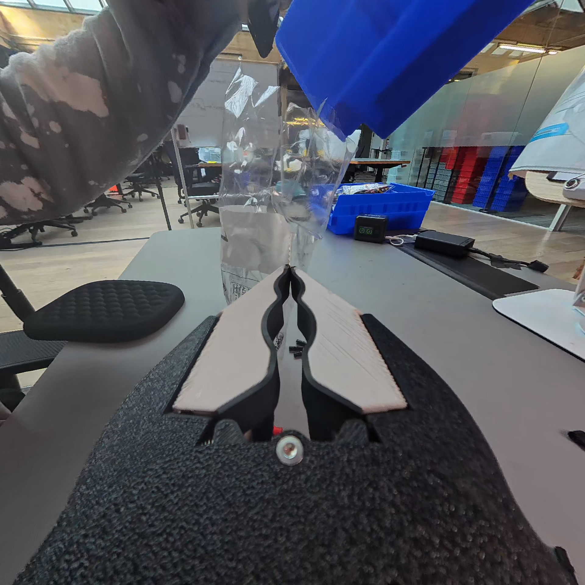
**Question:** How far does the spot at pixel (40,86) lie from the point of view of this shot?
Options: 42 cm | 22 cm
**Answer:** 22 cm

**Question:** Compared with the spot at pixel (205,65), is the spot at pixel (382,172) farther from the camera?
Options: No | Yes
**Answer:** Yes

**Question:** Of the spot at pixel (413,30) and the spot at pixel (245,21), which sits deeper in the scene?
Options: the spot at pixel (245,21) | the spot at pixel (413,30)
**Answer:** the spot at pixel (245,21)

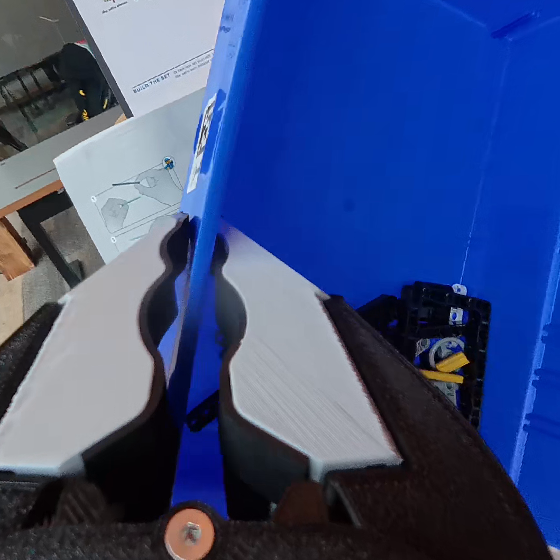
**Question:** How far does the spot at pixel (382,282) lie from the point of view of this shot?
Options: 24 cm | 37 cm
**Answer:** 24 cm

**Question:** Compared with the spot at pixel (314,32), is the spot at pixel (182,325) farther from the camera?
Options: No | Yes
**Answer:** No

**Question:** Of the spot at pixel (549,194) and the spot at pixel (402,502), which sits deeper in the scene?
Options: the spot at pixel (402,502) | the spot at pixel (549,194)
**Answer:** the spot at pixel (549,194)

